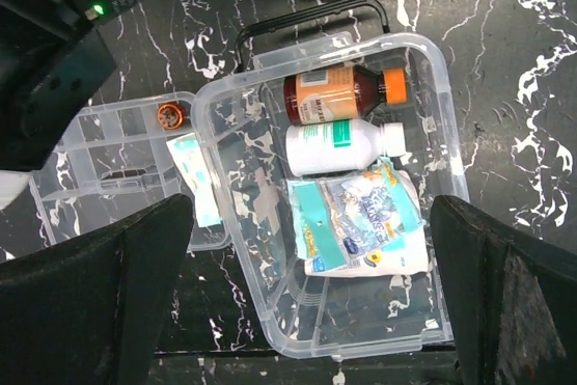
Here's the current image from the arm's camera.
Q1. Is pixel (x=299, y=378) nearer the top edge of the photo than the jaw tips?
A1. no

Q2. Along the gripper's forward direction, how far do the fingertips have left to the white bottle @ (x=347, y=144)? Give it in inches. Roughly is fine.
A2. 6 in

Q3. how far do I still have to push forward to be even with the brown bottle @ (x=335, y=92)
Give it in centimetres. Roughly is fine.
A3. 17 cm

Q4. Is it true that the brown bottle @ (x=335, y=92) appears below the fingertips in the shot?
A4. no

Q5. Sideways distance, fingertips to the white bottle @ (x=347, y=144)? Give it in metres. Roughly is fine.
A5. 0.02 m right

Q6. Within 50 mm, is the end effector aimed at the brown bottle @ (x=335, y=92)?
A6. no

